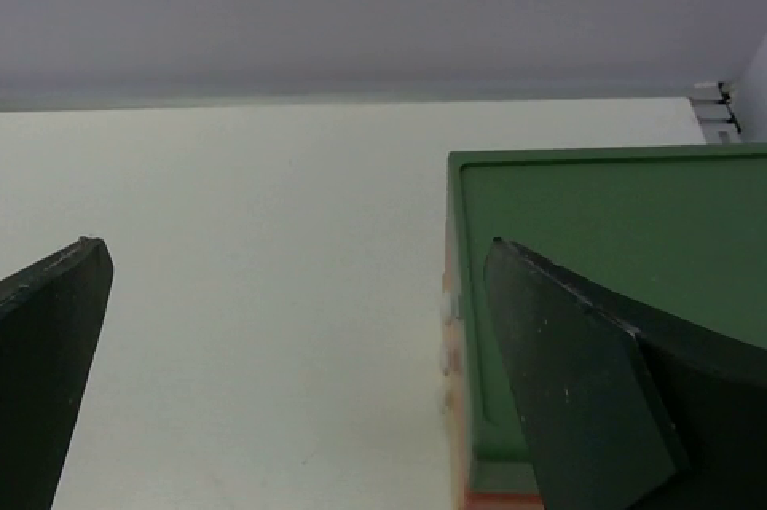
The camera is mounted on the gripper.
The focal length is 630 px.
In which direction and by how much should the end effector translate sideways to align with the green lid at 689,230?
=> Right by 212 mm
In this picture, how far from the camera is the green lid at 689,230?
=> 334 mm
